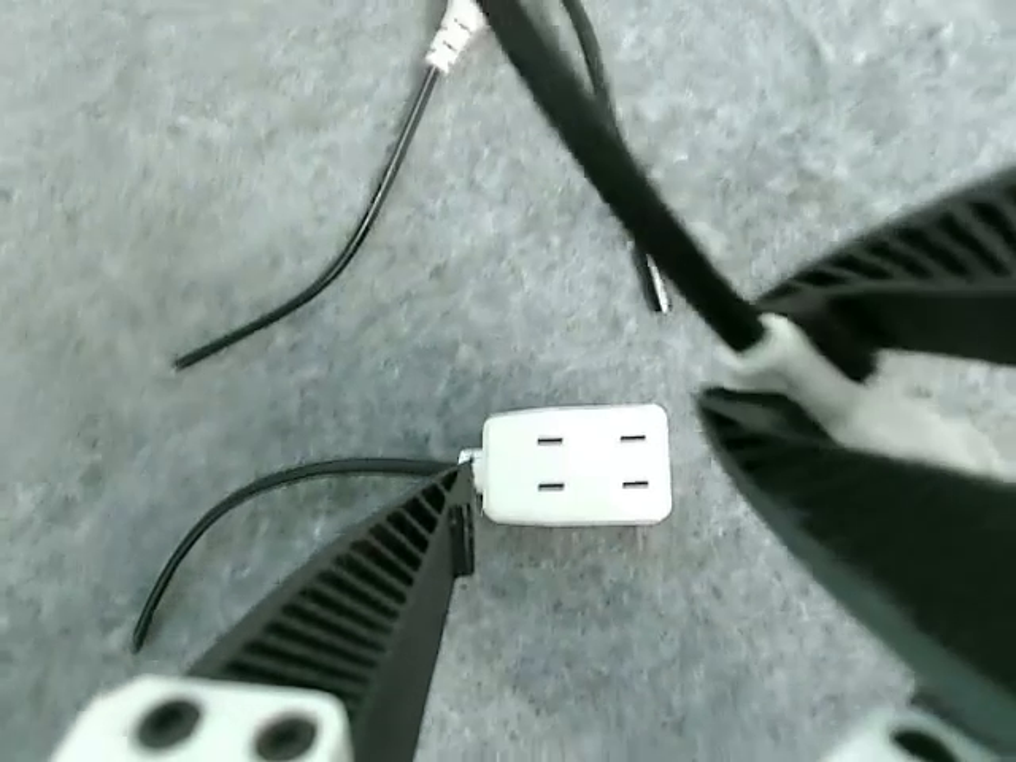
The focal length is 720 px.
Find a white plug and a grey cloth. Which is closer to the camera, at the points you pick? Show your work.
White plug: at (551, 467), depth ~ 18.8 cm
Grey cloth: at (192, 146), depth ~ 23.9 cm
Compare the depths: 18.8 < 23.9
Closer: white plug
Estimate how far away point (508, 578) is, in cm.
20.4
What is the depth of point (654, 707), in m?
0.194
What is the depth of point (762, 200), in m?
0.207
